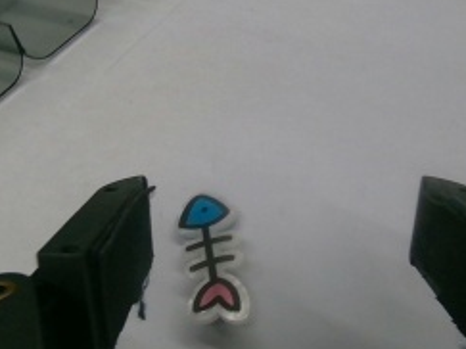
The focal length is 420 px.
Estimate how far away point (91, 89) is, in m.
0.196
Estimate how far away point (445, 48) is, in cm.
21.0
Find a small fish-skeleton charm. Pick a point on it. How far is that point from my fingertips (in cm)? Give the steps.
Where the fingertips would meet: at (281, 215), depth ≈ 11.2 cm
Small fish-skeleton charm: at (219, 302), depth ≈ 12.3 cm
Ahead = object depth - fingertip depth = 12.3 - 11.2 = 1.1 cm
Right of the fingertips ≈ -1.7 cm
Down from the fingertips ≈ 2.6 cm
Straight-line distance = √(ahead² + right² + down²) = √(1.1² + (-1.7)² + 2.6²) = 3.3 cm
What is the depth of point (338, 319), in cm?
12.4
